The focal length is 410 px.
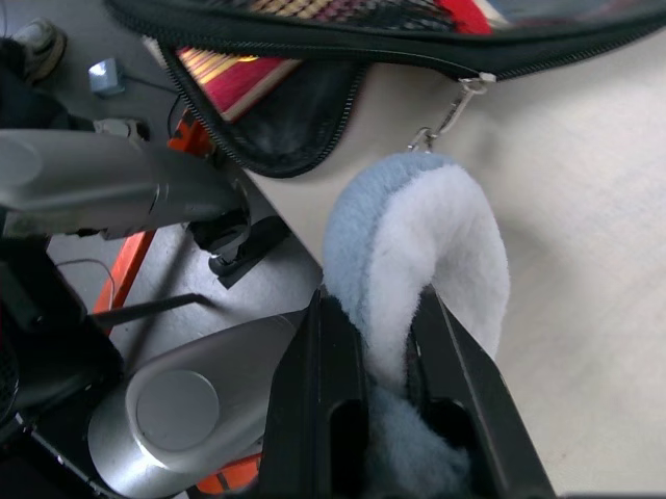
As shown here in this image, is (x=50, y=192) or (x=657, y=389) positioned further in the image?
(x=50, y=192)

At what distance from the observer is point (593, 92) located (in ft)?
0.525

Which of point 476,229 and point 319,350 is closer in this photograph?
point 319,350

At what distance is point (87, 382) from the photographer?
29.7 centimetres

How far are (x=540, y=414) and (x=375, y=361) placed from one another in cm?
11.9

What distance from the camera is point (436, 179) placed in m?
0.081

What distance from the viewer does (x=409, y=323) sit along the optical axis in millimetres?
70

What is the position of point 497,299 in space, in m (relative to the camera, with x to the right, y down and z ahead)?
(0.044, 0.013, 0.106)

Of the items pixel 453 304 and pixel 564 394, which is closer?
pixel 453 304

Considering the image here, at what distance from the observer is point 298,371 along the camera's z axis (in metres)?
0.064

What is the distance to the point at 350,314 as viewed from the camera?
0.230 feet

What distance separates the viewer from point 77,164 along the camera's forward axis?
0.370 m

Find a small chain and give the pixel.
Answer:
(451,113)

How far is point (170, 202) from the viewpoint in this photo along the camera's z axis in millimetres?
485

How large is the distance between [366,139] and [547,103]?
0.073 meters

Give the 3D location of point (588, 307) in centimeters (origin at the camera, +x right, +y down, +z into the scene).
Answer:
(10.0, 2.2, 15.5)

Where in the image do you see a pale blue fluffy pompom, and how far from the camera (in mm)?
[427,239], 78 mm

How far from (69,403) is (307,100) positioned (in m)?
0.277

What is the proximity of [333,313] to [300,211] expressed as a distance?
10.4 centimetres
